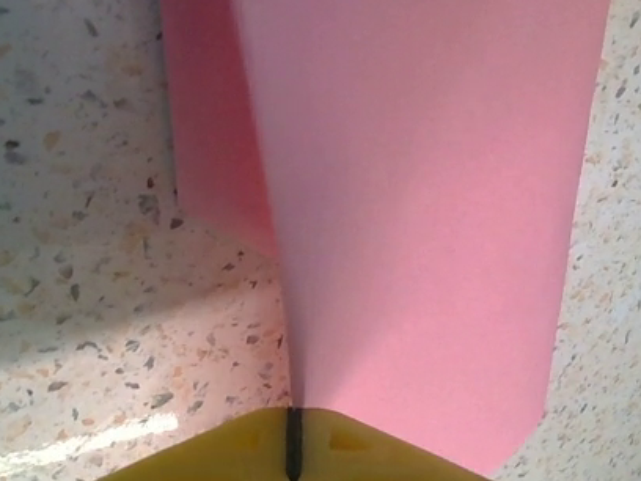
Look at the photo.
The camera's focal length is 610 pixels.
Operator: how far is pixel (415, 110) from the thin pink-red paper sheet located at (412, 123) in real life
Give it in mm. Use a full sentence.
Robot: The real-world distance between the thin pink-red paper sheet located at (412, 123) and pixel (415, 110) is approximately 2 mm.
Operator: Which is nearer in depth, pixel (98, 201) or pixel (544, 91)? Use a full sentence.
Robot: In the comparison between pixel (98, 201) and pixel (544, 91), the closer to the camera is pixel (98, 201).
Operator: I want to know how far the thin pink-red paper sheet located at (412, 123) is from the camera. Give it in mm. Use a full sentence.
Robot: The camera depth at the thin pink-red paper sheet located at (412, 123) is 113 mm.
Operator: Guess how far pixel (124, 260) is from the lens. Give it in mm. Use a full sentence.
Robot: Looking through the camera, pixel (124, 260) is about 97 mm away.
